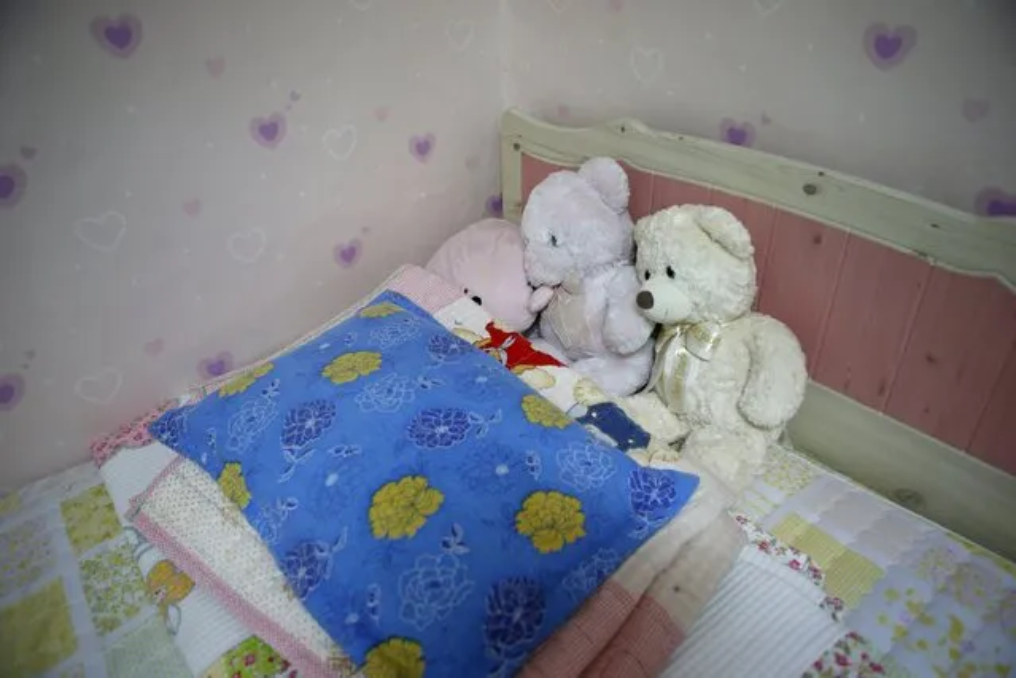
What's the depth to the white teddy bear @ <717, 339>?
A. 44.6 centimeters
B. 69.7 centimeters
C. 109.1 centimeters
C. 109.1 centimeters
How far does the spot at <716, 180> lie from the point of view of this shot?
A. 56.6 centimeters
B. 111.6 centimeters
B. 111.6 centimeters
What's the depth of the spot at <927, 484> in this frame?
A. 168.9 centimeters
B. 64.2 centimeters
C. 104.1 centimeters
C. 104.1 centimeters
distance from the spot at <956, 379> to the white teddy bear @ <717, 339>?
A. 18.7 centimeters
B. 26.9 centimeters
C. 13.0 centimeters
B. 26.9 centimeters
If you measured straight from the spot at <64, 551> to the spot at <716, 180> with a ruler, what would you get?
A. 93.0 centimeters
B. 55.8 centimeters
A. 93.0 centimeters
Find out if the spot at <64, 551> is farther than 150 centimeters from the camera
A. Yes
B. No
B. No
Tell me the distance from the viewpoint to the spot at <956, 379>.
A. 97.8 centimeters
B. 169.2 centimeters
A. 97.8 centimeters
